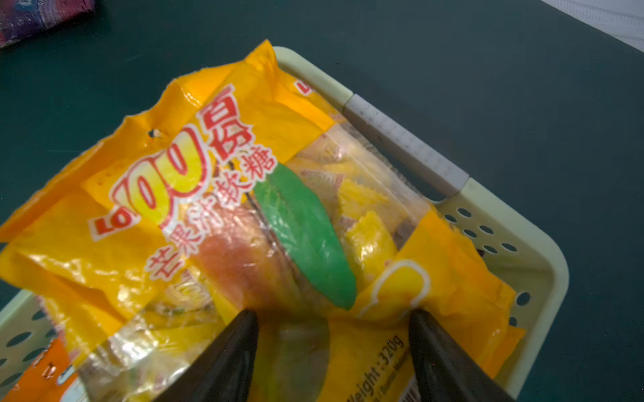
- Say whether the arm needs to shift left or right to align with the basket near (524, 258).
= right
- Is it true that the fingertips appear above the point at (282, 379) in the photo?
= yes
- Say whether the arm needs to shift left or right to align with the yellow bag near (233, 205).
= left
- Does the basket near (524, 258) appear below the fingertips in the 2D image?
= no
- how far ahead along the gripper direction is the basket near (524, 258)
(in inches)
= 1.4
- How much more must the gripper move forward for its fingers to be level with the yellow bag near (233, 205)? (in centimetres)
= 0.7
